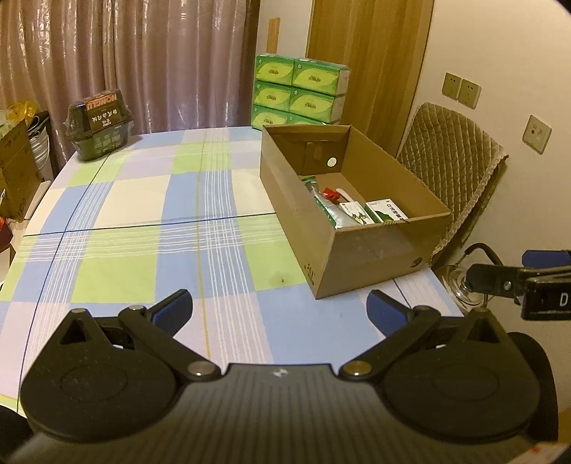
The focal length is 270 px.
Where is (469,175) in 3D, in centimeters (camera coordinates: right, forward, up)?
(60.8, 68.4, 16.7)

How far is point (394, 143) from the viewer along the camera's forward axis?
3.508 feet

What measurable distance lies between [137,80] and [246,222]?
141.6cm

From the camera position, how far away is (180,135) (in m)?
0.767

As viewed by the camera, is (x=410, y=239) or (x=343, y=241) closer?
(x=343, y=241)

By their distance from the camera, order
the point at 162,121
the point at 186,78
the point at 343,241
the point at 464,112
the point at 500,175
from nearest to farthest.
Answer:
1. the point at 343,241
2. the point at 500,175
3. the point at 464,112
4. the point at 186,78
5. the point at 162,121

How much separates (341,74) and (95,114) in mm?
676

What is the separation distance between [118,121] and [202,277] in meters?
0.557

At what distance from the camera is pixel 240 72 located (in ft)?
4.684

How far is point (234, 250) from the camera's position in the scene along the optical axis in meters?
0.435

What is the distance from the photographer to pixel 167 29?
1.134 meters

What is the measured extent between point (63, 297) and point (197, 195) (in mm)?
337

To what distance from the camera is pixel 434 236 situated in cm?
36.5

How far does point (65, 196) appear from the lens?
48.5 cm

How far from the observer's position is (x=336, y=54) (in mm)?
748

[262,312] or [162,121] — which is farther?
[162,121]

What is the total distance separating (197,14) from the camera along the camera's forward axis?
1.106 m

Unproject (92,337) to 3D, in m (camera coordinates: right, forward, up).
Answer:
(-0.058, 0.062, -0.034)

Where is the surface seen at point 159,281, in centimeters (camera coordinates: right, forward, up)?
(-18.2, 36.7, -8.1)

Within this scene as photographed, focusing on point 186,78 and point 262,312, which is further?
point 186,78

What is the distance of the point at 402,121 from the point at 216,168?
84.0 centimetres

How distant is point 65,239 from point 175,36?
1.401 meters

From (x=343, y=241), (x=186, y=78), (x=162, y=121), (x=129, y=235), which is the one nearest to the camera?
(x=343, y=241)
